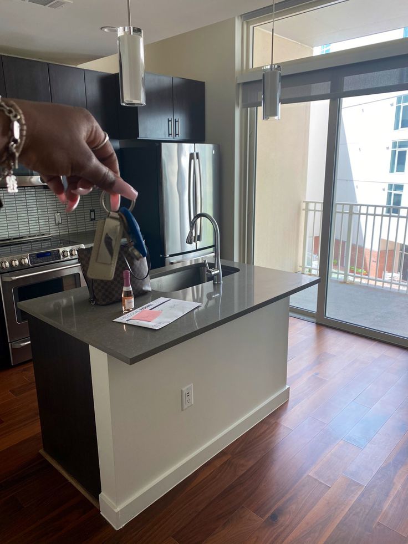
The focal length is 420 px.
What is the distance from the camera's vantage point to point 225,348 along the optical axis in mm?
2287

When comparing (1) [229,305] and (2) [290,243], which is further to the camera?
(2) [290,243]

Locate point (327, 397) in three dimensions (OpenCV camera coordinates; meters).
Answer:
(0.86, 0.88, 2.91)

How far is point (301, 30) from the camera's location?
12.4ft

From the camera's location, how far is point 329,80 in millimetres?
3562

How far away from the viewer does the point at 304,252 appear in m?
5.00

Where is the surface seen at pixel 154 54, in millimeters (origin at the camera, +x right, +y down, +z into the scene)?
(-563, -2473, 4723)

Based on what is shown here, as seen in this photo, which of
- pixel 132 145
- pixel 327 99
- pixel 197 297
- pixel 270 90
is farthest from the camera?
pixel 132 145

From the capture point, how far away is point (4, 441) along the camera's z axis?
2473 millimetres

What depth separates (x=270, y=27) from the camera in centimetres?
408

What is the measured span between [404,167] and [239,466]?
276 centimetres

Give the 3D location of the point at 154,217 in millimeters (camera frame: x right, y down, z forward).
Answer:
(-461, -511, 3910)

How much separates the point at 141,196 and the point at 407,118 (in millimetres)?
2406

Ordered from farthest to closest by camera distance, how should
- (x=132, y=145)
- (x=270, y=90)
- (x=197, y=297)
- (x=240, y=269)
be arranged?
(x=132, y=145)
(x=240, y=269)
(x=197, y=297)
(x=270, y=90)

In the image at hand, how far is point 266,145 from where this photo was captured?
4.50 meters

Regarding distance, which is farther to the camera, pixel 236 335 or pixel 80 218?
pixel 80 218

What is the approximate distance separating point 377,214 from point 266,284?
2.07m

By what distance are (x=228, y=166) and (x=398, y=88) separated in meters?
1.72

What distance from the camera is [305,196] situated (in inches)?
191

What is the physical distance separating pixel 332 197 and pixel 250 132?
110 cm

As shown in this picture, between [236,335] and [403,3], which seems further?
[403,3]

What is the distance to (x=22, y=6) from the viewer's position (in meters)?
2.30

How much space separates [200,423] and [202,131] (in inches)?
126
